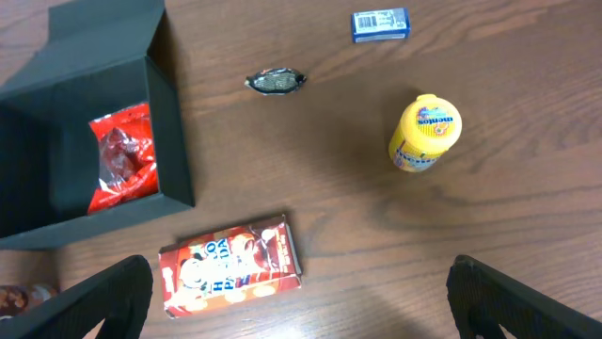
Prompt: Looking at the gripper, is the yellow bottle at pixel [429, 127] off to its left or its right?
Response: right

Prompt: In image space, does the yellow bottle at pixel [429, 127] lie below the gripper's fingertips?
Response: no

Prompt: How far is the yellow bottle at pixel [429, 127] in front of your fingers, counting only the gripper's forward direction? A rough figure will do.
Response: 21 centimetres

